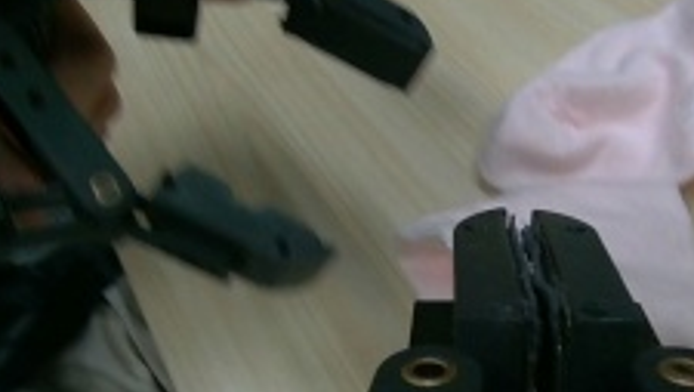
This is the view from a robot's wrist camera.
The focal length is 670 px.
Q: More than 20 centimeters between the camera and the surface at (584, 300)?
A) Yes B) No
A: B)
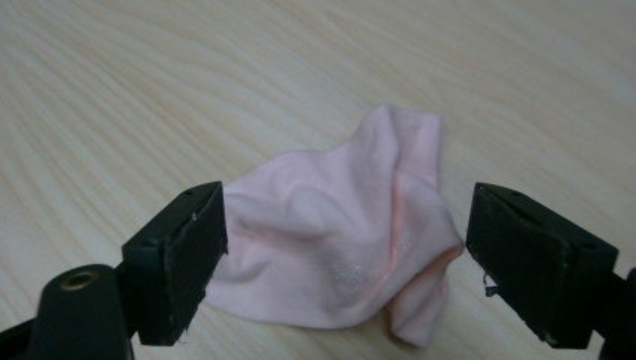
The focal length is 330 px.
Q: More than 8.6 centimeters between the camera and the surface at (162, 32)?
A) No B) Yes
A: B)
